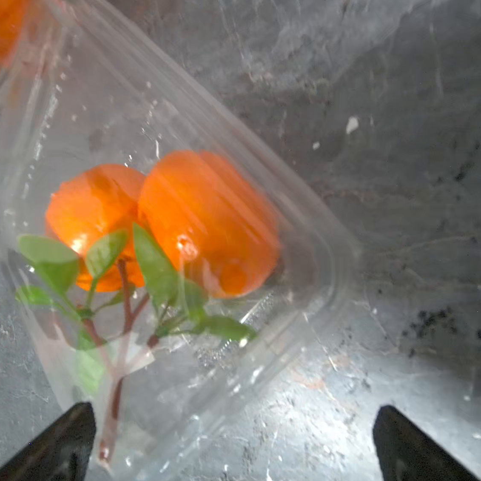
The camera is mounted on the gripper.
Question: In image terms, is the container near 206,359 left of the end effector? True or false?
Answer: true

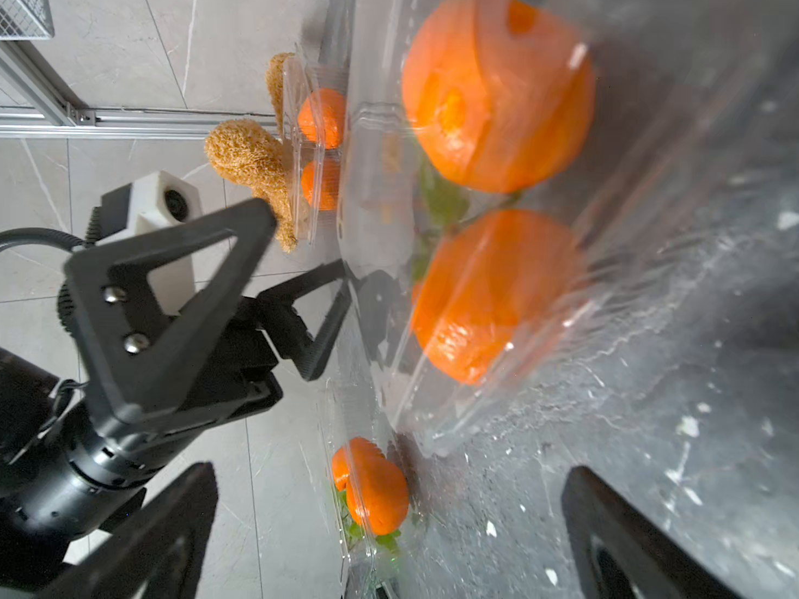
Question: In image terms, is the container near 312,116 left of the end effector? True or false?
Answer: true

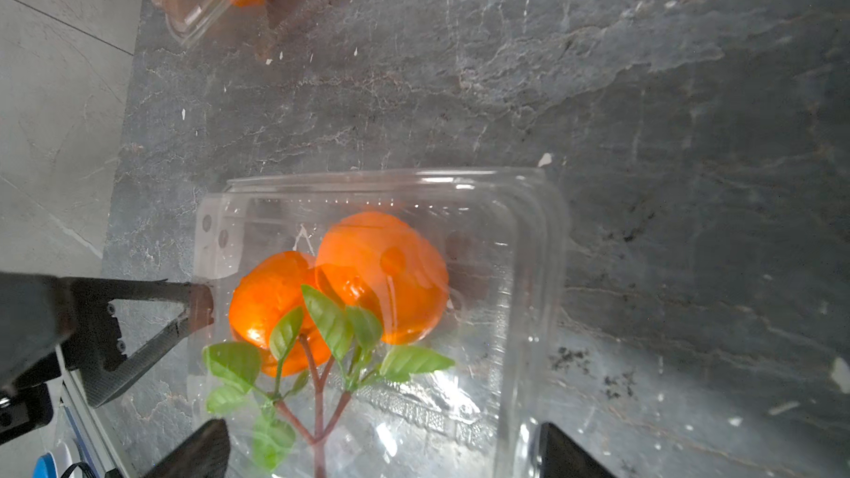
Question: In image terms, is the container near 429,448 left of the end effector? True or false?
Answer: false

